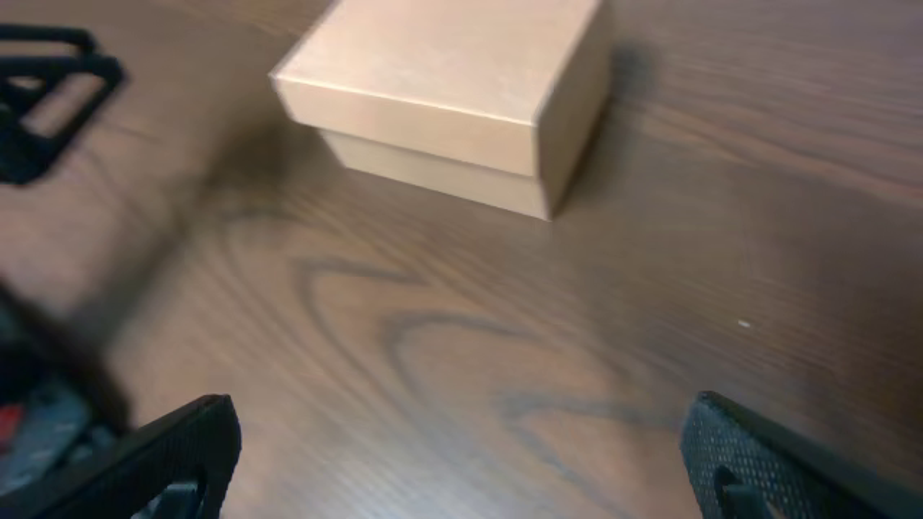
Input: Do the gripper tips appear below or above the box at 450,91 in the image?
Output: Below.
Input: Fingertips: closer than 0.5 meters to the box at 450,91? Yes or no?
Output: Yes.
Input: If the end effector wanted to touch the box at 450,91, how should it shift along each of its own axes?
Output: 0.005 meters to the left, 0.046 meters up and 0.218 meters forward.
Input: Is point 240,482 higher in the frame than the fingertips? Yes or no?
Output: No.
